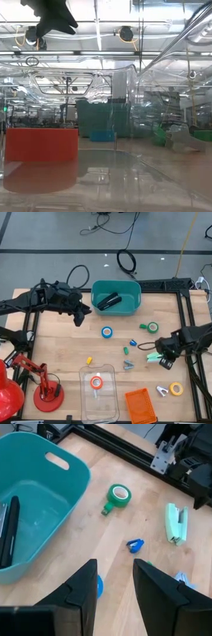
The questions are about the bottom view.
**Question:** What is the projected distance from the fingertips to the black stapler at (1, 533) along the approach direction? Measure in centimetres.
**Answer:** 23.5 cm

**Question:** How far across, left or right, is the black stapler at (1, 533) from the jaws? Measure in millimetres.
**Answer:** left 189 mm

